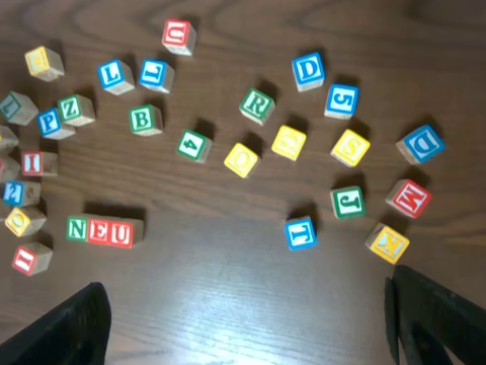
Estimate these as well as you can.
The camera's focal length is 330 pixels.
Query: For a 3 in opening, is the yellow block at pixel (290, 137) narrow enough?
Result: Yes.
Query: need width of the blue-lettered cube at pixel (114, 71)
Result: ~1.5 in.
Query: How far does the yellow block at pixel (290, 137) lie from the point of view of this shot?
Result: ~14.3 in.
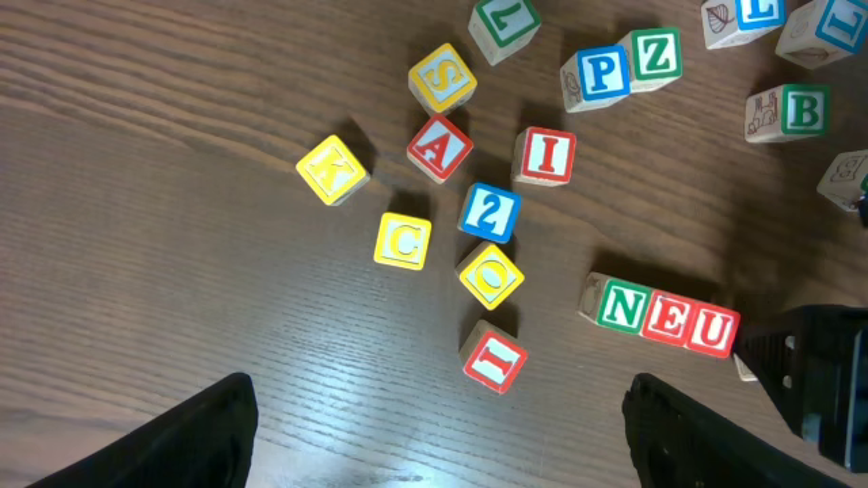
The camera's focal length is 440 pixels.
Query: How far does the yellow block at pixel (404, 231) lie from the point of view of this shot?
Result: ~10.1 in.
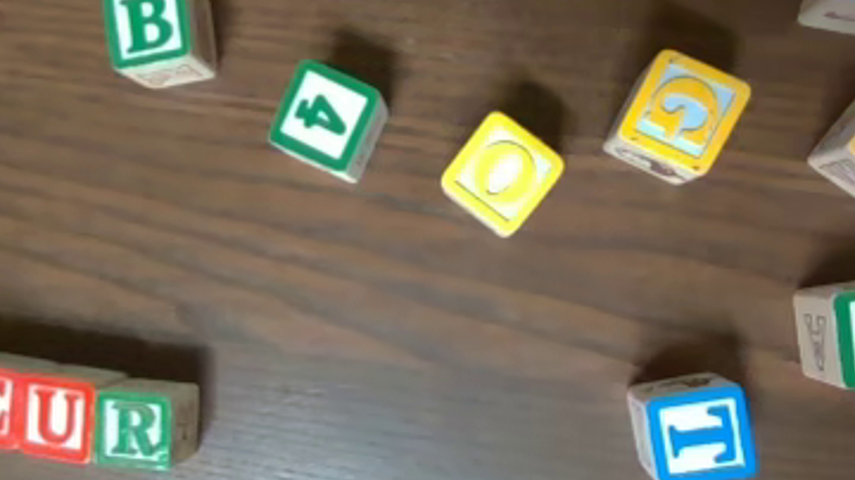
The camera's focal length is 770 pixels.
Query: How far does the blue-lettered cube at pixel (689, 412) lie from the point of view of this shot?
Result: ~9.6 in.
